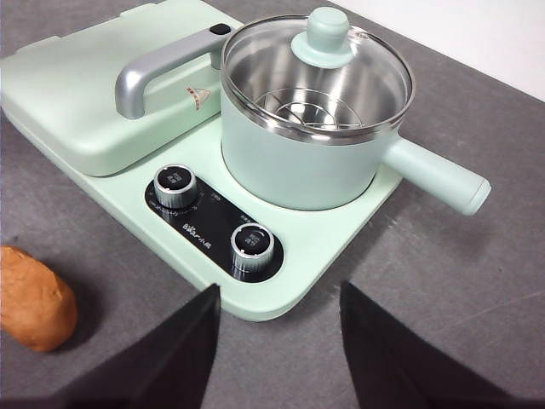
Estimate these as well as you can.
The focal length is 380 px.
What two moves in the plane perpendicular to the gripper's axis would put the TCP in line with the lid at pixel column 320, row 64?
=> 30 millimeters to the right / 65 millimeters up.
After a 400 millimeters push forward along its pointing axis, is the end effector still shy of the lid at pixel column 320, row 64?
=> No.
I want to know how far the potato at pixel column 38, row 302 is from the camera.
=> 269 millimeters.
Side offset from my fingertips to the potato at pixel column 38, row 302?
=> 169 millimeters to the left.
